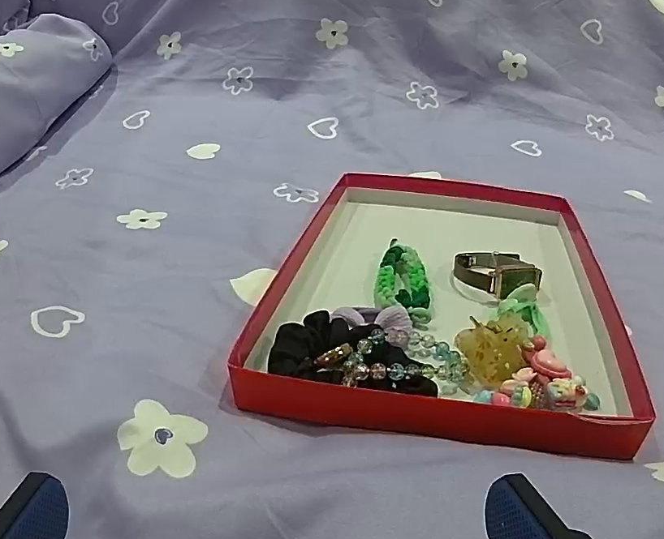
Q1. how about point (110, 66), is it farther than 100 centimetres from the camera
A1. no

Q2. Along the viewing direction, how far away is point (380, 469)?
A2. 18.1 centimetres

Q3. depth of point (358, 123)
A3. 57.6 centimetres

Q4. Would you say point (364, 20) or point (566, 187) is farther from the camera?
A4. point (364, 20)

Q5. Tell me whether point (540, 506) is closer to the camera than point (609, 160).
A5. yes

